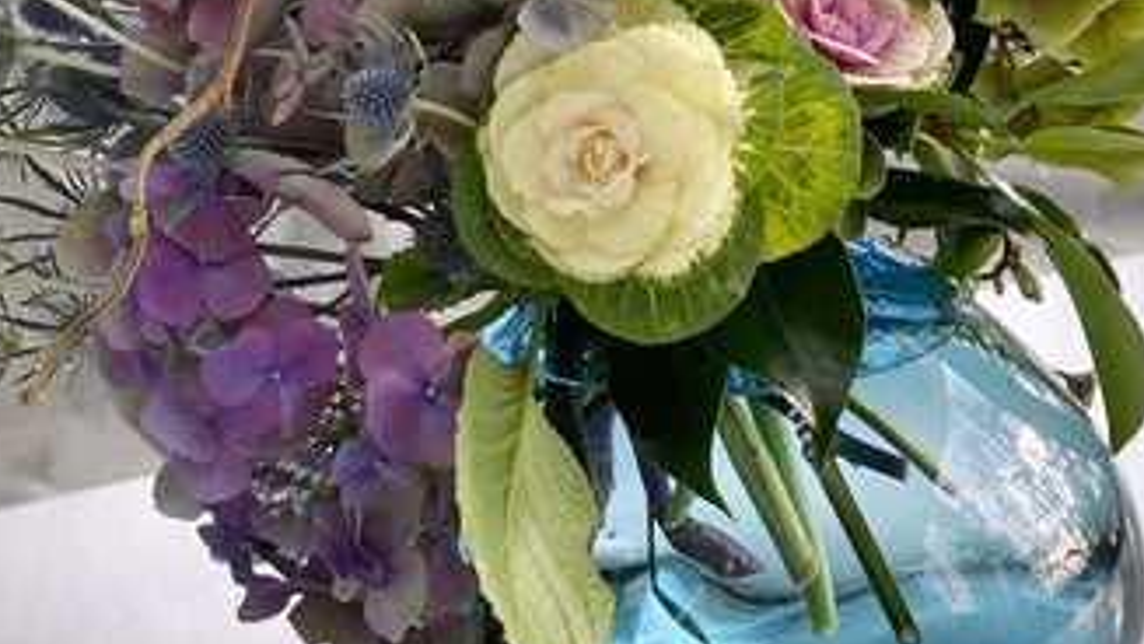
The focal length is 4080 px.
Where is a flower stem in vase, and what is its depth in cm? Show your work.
Pixel: (778, 502)
Endpoints: (736, 400), (830, 628)
Apparent size = sqrt((830 - 736)**2 + (628 - 400)**2) = 247 px
Real size ~ 7.5 cm
Distance from the camera = focal length * real size / apparent size = 4080 * 7.5 / 247 = 123.9 cm
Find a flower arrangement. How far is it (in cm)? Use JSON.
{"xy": [523, 19], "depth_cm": 116.0}
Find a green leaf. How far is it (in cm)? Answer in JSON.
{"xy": [530, 526], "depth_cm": 117.8}
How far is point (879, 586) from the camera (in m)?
1.255
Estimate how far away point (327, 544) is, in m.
1.229
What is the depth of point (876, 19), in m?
1.225
